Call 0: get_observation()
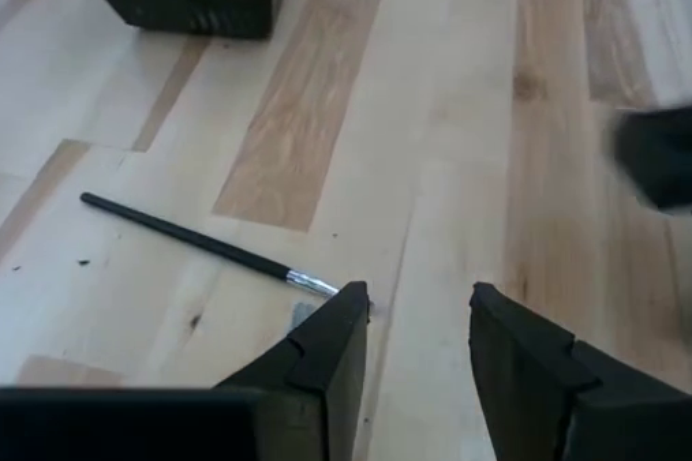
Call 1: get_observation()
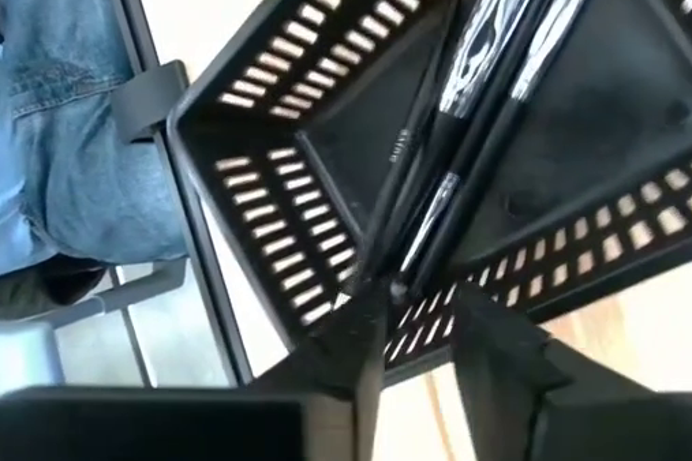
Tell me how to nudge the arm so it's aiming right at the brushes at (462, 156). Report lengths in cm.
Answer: right by 1.9 centimetres; up by 2.5 centimetres
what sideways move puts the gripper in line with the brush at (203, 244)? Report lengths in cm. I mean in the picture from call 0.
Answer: left by 8.5 centimetres
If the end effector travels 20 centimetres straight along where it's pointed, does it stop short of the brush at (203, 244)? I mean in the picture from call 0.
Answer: no
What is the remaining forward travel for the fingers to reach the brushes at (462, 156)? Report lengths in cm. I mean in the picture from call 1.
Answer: 5.2 centimetres
